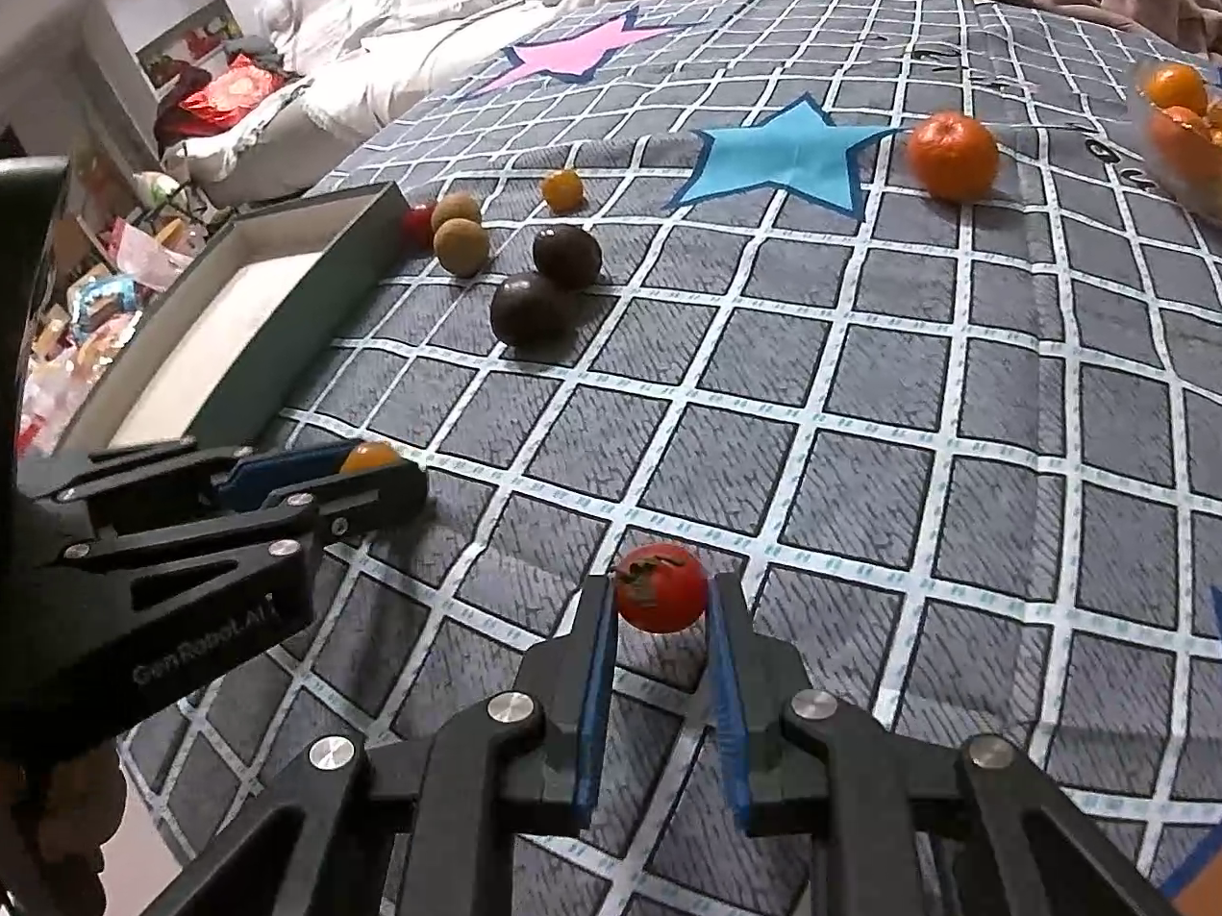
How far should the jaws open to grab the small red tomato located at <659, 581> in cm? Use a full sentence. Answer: A grasp on the small red tomato located at <659, 581> requires a jaw opening of about 1.8 cm.
